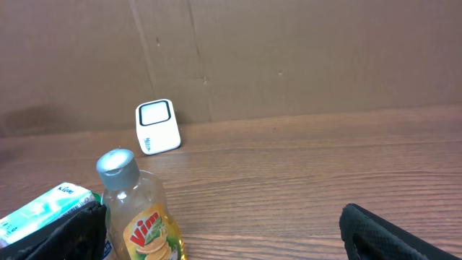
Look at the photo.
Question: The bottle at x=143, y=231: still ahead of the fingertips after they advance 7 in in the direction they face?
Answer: Nope

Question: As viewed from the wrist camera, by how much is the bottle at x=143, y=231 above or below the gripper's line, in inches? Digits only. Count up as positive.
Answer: -4.0

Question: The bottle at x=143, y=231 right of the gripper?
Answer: Nope

